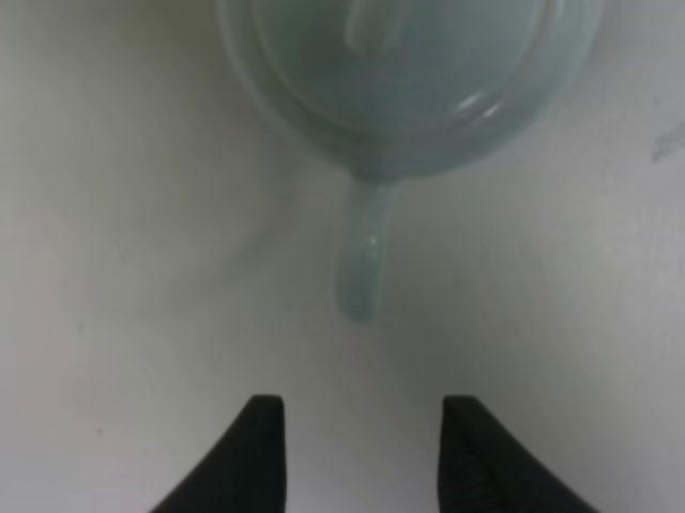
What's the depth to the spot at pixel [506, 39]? 16.9 centimetres or so.
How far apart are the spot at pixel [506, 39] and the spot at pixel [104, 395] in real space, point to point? Around 17.4 centimetres, point to point.
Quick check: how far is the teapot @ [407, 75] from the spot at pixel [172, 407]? It's about 13.6 centimetres.
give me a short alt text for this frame Gripper near a round pale blue-green vessel
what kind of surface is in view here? It's a plain, light grey or whitish flat surface with a few small dark marks on it.
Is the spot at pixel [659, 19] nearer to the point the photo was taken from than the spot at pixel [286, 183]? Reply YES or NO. YES
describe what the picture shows A blurry wrist-camera view shows two dark gripper fingers at the bottom and a round, shiny pale blue-green vessel at the top, with a narrow part sticking out towards the gripper.
